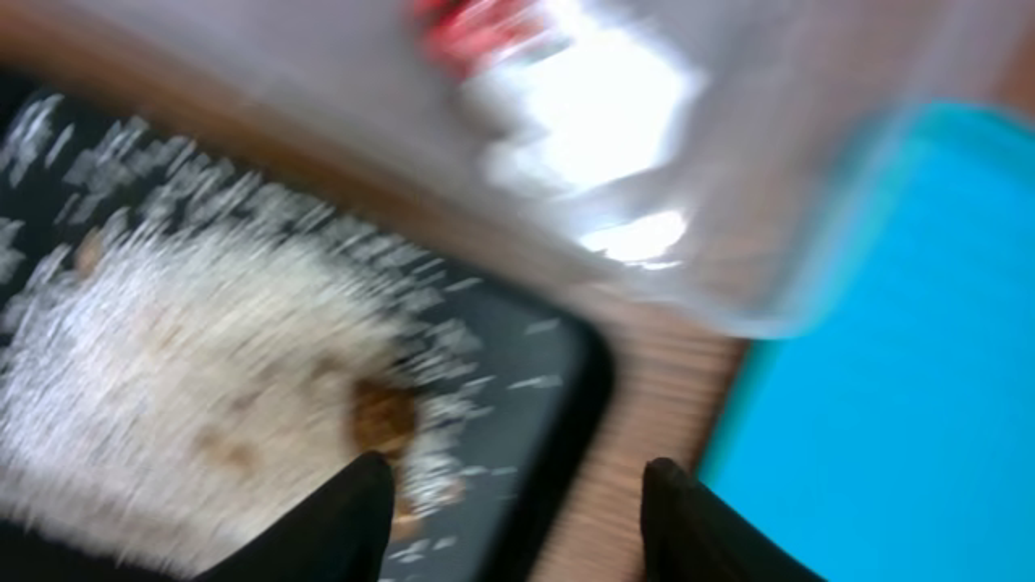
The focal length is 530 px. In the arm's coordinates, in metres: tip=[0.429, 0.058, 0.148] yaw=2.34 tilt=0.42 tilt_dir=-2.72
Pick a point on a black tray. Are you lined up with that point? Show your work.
Black tray: at (523, 445)
Going straight down, the gripper lands at: (469, 348)
Offset right in the picture ≈ 0.025 m
Offset up in the picture ≈ -0.046 m
Picture right, in the arm's axes = (cos(yaw), sin(yaw)) = (cos(2.34), sin(2.34)) = (-0.696, 0.718)
Picture up, in the arm's axes = (-sin(yaw), cos(yaw)) = (-0.718, -0.696)
Move = offset right × picture right + offset up × picture up = 0.025 × (-0.696, 0.718) + (-0.046) × (-0.718, -0.696) = (0.016, 0.050) m
New position = tip + move = (0.429, 0.058) + (0.016, 0.050) = (0.445, 0.108) m
Length of the move = √(0.016² + 0.050²) = 0.052 m
Lined up (within 0.02 m)? 0.052 ≥ 0.02, so no
